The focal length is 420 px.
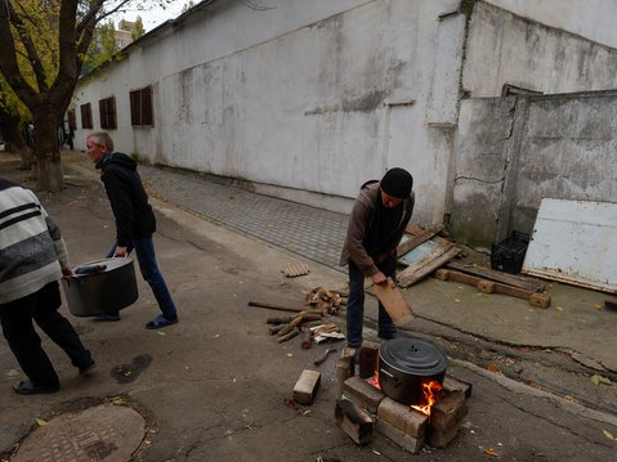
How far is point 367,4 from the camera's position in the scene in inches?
330

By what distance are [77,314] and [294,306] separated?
2320 mm

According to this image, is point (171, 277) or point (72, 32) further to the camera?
point (72, 32)

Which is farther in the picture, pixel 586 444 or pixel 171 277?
pixel 171 277

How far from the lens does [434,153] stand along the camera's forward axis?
7.44 metres

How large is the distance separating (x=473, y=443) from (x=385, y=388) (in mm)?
676

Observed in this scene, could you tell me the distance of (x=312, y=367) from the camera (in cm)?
372

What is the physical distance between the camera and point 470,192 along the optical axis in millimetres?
6967

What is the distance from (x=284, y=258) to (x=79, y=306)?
368cm

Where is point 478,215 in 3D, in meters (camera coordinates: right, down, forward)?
(2.72, -0.24, 6.91)

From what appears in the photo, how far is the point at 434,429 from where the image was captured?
9.00 feet

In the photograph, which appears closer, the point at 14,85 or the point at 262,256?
the point at 262,256

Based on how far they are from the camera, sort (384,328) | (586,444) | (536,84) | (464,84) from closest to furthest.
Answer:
(586,444)
(384,328)
(464,84)
(536,84)

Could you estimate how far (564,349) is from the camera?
4.16 meters

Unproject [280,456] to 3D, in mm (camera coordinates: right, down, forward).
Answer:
(-185, 1437, 2651)

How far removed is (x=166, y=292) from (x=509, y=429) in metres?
3.28

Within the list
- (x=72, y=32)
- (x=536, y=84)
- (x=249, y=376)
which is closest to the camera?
(x=249, y=376)

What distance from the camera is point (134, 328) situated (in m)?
4.33

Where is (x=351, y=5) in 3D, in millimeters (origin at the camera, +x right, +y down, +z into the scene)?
(856, -4634, 8773)

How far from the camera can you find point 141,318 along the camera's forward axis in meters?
4.58

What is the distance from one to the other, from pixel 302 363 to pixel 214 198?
8710 mm

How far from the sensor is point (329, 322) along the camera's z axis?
4.68m

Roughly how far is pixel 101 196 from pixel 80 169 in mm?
8263
